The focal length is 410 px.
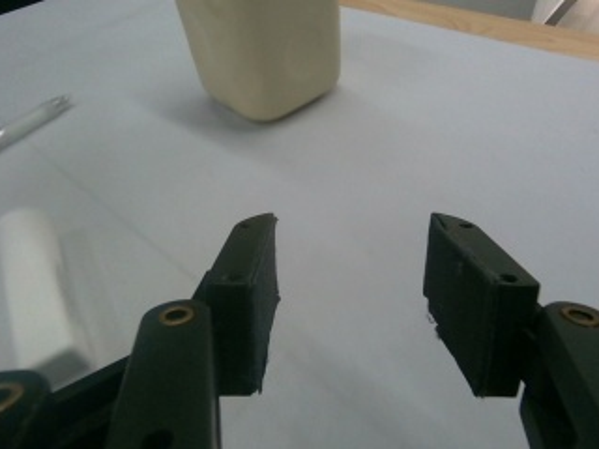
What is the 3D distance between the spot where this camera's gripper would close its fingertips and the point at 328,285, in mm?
68

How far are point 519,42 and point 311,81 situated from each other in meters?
0.224

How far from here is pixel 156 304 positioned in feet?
0.591

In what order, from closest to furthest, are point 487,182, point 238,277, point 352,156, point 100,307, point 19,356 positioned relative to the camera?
point 238,277 < point 19,356 < point 100,307 < point 487,182 < point 352,156

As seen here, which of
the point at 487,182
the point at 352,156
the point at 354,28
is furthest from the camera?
the point at 354,28

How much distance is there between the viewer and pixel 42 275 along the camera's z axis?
172mm

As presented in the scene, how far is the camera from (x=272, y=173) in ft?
0.765

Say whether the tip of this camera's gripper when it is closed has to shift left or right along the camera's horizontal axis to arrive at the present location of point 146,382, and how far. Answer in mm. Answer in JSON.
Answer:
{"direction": "left", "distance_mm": 34}

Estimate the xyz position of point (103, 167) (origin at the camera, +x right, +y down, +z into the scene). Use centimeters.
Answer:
(-12.0, -3.5, 25.5)

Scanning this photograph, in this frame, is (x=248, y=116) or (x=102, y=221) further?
(x=248, y=116)

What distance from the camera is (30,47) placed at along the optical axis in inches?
15.87

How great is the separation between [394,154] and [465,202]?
52mm

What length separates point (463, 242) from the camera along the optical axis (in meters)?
0.085

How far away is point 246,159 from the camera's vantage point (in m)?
0.244

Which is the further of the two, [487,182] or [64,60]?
[64,60]

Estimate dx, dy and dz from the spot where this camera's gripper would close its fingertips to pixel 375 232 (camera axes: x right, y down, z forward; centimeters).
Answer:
(2.3, -0.2, 8.2)

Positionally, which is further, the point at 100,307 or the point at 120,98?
the point at 120,98

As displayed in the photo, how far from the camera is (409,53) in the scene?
0.318 m

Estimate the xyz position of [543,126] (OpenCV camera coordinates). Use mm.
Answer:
(147, -59, 238)

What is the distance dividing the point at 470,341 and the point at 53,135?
0.306m

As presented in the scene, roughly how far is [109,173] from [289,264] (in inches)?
5.38

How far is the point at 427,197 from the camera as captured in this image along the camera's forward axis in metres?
0.207

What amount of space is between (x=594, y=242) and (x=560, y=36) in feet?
0.891

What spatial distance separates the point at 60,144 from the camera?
27.9cm

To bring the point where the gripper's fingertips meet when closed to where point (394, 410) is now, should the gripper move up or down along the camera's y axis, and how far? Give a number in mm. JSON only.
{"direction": "down", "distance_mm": 58}

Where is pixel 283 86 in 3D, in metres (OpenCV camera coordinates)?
(-0.009, -0.083, 0.247)

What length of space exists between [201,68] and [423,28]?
7.82 inches
